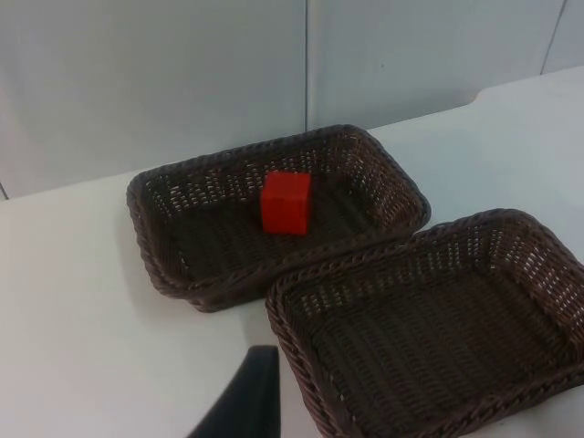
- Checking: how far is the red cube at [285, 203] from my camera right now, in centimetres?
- 57.9 cm
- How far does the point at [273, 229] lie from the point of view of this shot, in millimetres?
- 608 mm
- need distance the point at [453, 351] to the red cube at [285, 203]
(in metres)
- 0.218 m
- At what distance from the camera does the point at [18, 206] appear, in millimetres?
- 673 mm
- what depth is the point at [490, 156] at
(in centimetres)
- 74.3 cm
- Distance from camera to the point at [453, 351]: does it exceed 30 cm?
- yes
